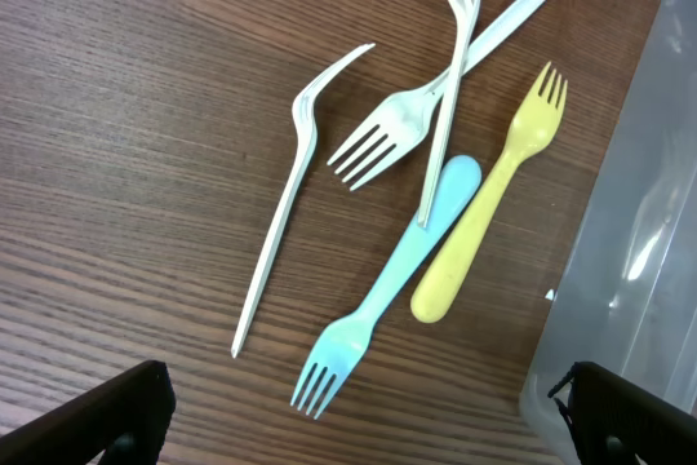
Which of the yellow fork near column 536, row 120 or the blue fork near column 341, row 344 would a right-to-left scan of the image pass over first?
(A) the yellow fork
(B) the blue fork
A
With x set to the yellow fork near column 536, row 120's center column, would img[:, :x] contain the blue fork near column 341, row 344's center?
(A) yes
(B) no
A
